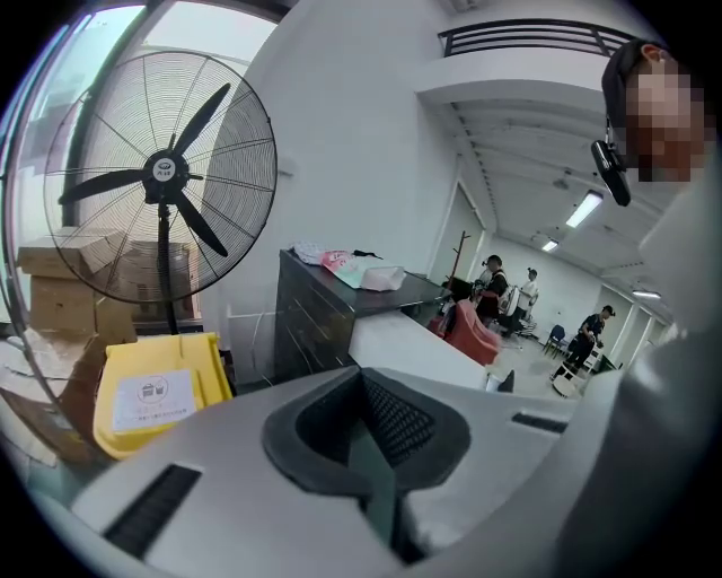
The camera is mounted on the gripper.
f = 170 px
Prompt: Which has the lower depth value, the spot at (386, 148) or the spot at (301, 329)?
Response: That's the spot at (301, 329).

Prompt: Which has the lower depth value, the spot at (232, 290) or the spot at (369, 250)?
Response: That's the spot at (232, 290).

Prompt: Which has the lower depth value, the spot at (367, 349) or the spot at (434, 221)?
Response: That's the spot at (367, 349).

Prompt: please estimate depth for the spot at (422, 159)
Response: 133.9 centimetres from the camera.

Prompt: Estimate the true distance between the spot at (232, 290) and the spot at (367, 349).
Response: ~81.6 centimetres

